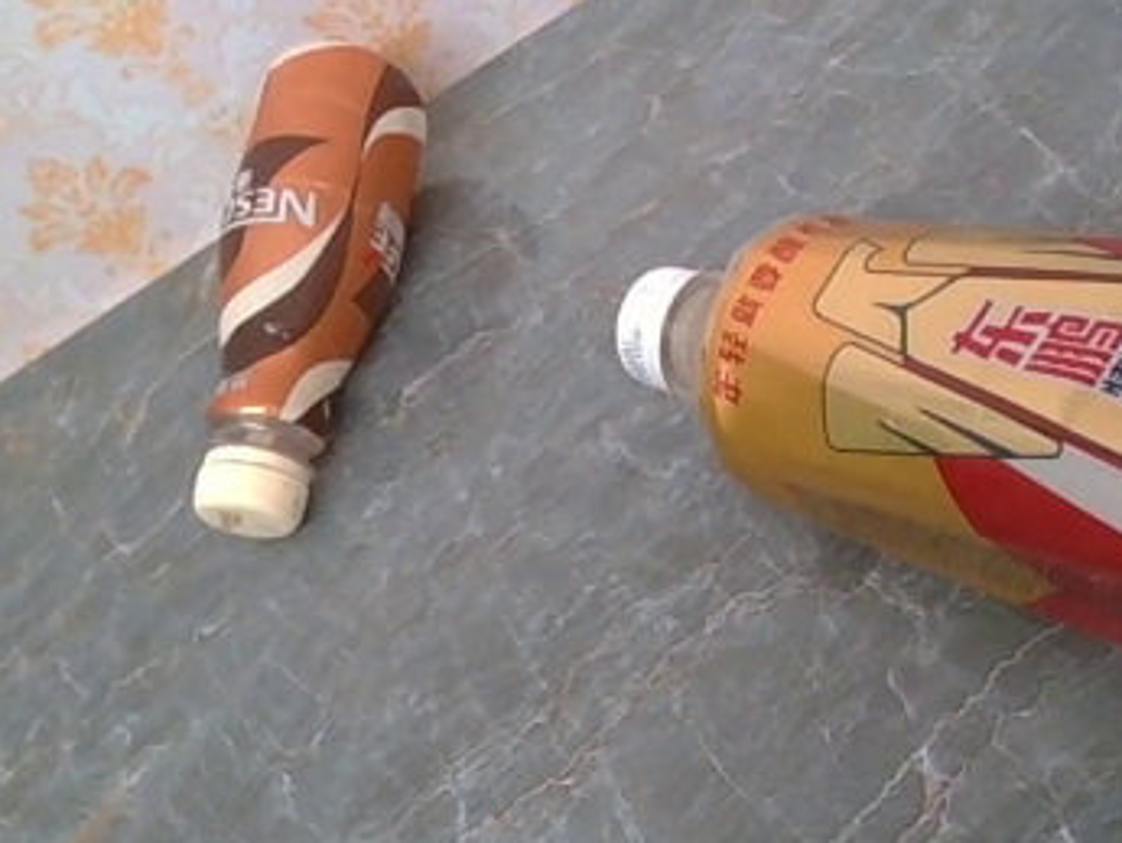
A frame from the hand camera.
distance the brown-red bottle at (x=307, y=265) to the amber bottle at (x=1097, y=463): 0.27 meters
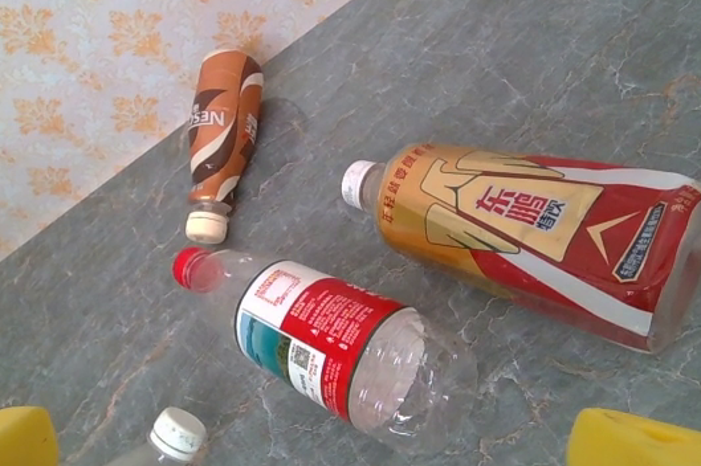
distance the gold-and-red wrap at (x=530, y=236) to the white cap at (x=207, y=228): 0.26 meters
